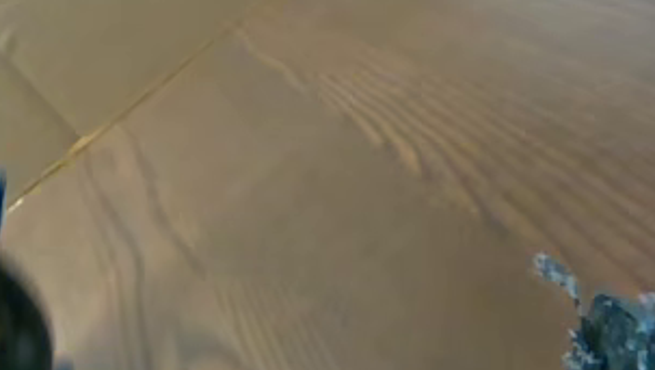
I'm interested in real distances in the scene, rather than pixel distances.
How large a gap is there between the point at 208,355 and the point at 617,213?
0.948ft

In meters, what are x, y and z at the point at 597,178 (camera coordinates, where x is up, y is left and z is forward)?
(0.006, -0.160, 0.457)

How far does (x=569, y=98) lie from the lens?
51.7cm

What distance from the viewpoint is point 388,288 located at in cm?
48.0

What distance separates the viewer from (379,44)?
0.713 m

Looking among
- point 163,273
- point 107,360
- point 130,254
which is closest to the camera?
point 107,360

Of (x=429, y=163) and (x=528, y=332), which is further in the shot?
(x=429, y=163)

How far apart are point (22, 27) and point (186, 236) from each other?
0.422m

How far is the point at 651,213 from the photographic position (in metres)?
0.422

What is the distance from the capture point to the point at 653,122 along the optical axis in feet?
1.527

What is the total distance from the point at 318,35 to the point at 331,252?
343 mm

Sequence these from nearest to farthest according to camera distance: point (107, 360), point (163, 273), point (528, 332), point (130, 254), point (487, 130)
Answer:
1. point (528, 332)
2. point (487, 130)
3. point (107, 360)
4. point (163, 273)
5. point (130, 254)

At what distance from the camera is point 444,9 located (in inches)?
27.30

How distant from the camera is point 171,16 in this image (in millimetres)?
931

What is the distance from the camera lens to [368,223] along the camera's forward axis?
53.4 centimetres

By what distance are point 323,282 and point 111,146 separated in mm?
493

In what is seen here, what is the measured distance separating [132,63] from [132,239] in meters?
0.334

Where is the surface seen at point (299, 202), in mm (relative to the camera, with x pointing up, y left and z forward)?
(-14, 26, 598)

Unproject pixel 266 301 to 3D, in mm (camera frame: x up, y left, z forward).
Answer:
(-86, 47, 533)

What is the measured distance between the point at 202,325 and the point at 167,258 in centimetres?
11.3

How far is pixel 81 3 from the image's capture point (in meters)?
0.875

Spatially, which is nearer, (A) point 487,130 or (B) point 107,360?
(A) point 487,130

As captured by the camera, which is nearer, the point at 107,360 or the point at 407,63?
the point at 107,360
